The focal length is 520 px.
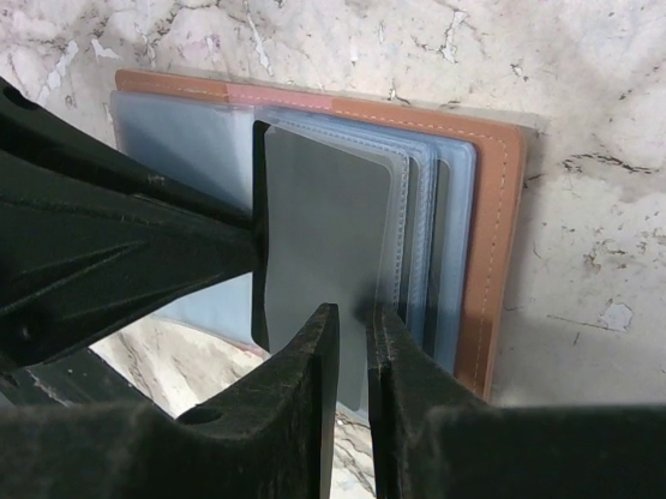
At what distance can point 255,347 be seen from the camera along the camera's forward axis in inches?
7.92

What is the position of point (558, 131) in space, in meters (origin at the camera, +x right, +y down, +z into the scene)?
(0.053, -0.028, 0.117)

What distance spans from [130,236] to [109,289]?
0.064 feet

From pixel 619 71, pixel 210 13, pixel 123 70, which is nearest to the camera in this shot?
pixel 619 71

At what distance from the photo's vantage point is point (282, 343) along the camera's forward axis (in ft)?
0.609

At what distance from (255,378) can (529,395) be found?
88mm

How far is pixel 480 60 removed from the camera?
0.123 metres

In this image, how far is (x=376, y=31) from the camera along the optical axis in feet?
0.453

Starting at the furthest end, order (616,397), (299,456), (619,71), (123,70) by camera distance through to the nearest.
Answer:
(123,70) → (616,397) → (619,71) → (299,456)

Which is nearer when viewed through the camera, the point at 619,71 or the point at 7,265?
the point at 619,71

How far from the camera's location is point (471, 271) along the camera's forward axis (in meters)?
0.132

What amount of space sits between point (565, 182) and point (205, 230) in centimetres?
10.4

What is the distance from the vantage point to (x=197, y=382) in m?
0.253

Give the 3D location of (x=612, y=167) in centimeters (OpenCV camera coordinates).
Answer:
(6.3, -1.9, 11.2)

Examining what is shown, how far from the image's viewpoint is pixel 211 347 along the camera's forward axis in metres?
0.235

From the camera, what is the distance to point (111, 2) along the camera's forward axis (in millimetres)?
203

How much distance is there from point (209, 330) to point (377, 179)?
0.352 feet

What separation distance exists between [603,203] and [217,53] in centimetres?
13.0

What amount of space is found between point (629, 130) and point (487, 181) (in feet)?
0.107

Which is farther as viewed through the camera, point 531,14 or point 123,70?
point 123,70

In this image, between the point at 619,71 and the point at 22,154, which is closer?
the point at 619,71

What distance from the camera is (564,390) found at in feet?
0.446

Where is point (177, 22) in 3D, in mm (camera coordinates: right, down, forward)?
(-54, -79, 184)
